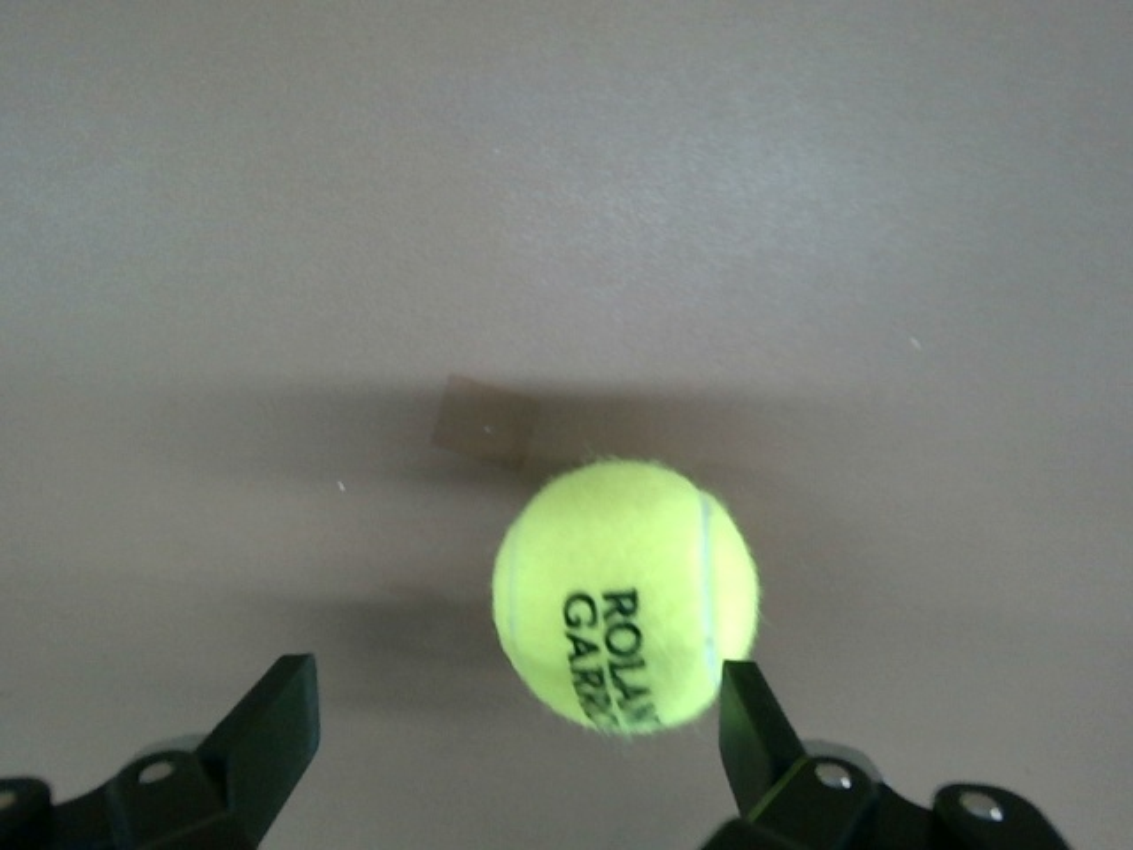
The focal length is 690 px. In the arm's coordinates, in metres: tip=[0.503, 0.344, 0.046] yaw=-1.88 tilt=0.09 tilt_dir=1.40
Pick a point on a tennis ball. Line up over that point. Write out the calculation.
Tennis ball: at (625, 595)
Spot straight below the gripper: (525, 677)
Gap right in the image ≈ 0.024 m
Gap up in the image ≈ 0.023 m
Image right, in the arm's axes = (cos(yaw), sin(yaw)) = (cos(-1.88), sin(-1.88)) = (-0.304, -0.953)
Image up, in the arm's axes = (-sin(yaw), cos(yaw)) = (0.953, -0.304)
Move = gap right × image right + gap up × image up = 0.024 × (-0.304, -0.953) + 0.023 × (0.953, -0.304) = (0.015, -0.030) m
Target = tip + move = (0.503, 0.344) + (0.015, -0.030) = (0.518, 0.314) m
Length of the move = √(0.015² + (-0.030)²) = 0.034 m
Already lined up (within 0.02 m)? 0.034 ≥ 0.02, so no
